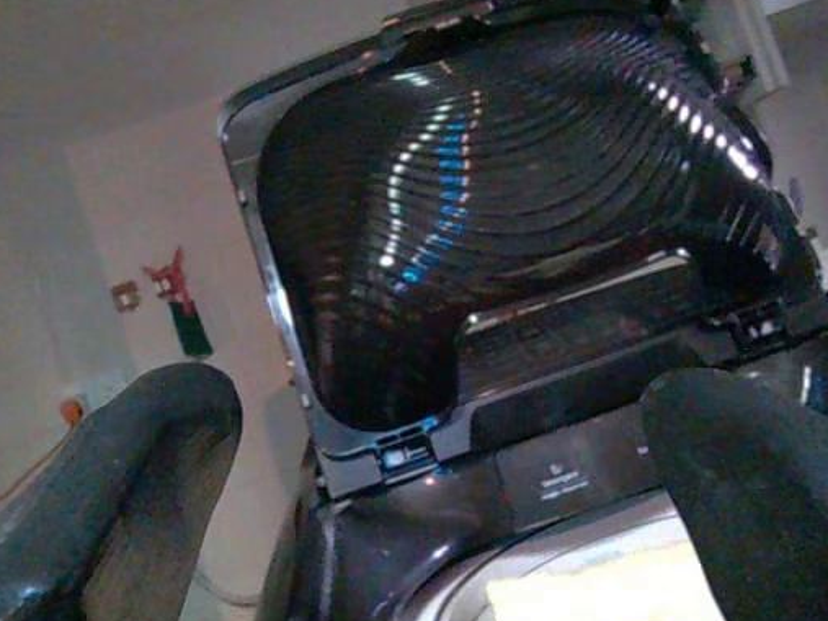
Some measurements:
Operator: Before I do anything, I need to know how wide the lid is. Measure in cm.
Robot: 47.4
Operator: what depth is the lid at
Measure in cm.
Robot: 59.3
